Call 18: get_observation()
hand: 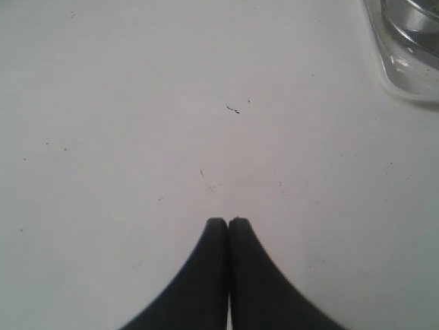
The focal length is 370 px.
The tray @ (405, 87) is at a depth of 30.8 cm.
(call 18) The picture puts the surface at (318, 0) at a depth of 40.5 cm.
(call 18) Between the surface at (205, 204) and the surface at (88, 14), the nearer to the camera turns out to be the surface at (205, 204).
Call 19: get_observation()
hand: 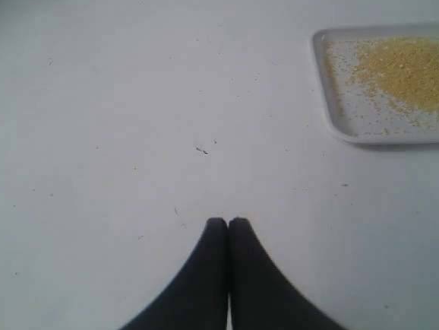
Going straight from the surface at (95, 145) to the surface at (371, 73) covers 30.5 cm.
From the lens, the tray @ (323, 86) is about 40.3 cm away.
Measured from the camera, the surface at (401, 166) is 33.2 cm away.
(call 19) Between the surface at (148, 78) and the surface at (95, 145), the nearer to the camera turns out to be the surface at (95, 145).
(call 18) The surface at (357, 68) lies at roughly 32.9 cm from the camera.
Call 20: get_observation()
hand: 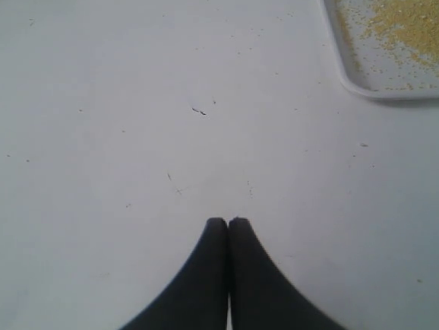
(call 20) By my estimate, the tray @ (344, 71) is 31.9 cm from the camera.
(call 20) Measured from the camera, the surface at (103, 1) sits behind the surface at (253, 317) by 38.2 cm.
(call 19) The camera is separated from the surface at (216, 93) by 41.5 cm.
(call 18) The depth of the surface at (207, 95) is 32.4 cm.
